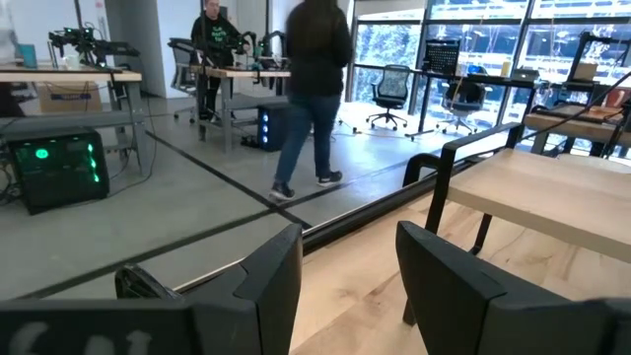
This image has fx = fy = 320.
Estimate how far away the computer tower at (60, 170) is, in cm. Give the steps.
Physical size ≈ 49.3 cm
Endpoints: (51, 130), (68, 203)
Size in the image = √((68 - 51)² + (203 - 130)²) = 75 px
Depth = focal length × physical size / size in the image = 320 × 49.3 / 75 = 210.3 cm
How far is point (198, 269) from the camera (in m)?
1.63
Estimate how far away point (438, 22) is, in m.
4.23
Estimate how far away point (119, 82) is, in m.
2.33
